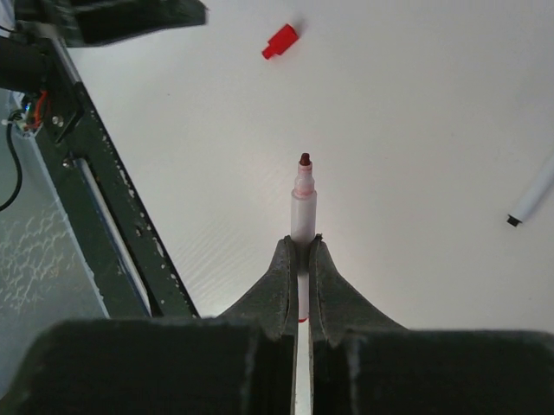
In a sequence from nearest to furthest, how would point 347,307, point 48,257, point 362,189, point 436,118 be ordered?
point 347,307 → point 436,118 → point 362,189 → point 48,257

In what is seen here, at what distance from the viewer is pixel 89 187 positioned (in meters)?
0.479

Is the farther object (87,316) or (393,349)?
(87,316)

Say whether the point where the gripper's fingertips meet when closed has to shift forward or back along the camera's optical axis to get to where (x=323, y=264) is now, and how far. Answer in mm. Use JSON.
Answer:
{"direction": "back", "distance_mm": 32}

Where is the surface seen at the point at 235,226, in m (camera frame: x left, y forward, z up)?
(0.039, 0.360, -0.019)

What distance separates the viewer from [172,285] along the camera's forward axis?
40.5 cm

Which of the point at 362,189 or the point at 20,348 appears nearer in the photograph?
the point at 362,189

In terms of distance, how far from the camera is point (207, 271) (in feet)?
1.248

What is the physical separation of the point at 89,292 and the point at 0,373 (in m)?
0.275

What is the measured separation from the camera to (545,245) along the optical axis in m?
0.224

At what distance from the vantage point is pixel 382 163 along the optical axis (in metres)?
0.282

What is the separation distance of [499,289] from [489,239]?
34mm

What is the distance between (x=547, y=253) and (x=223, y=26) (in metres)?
0.336

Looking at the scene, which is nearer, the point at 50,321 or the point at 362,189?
the point at 362,189

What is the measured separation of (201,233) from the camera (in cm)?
38.4

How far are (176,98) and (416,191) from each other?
0.267 metres

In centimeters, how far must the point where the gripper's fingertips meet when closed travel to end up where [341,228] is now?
15.7

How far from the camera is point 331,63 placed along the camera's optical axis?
0.996 feet

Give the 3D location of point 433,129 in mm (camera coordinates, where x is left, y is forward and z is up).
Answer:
(-113, 261, 57)

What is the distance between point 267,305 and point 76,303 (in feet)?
1.610

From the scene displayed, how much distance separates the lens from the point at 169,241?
409 mm

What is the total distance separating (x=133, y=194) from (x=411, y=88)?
32.1cm

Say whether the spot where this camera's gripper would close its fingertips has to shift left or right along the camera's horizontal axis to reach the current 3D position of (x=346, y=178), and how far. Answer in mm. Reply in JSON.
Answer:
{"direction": "right", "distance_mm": 45}

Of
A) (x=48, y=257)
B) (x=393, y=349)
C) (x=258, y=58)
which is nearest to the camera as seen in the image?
(x=393, y=349)

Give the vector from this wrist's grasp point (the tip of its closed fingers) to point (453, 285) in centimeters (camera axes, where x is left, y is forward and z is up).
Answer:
(-11.4, 10.6, -3.9)

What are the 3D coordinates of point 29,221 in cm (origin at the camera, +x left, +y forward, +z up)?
(34.7, 55.4, -2.0)

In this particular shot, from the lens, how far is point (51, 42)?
514mm
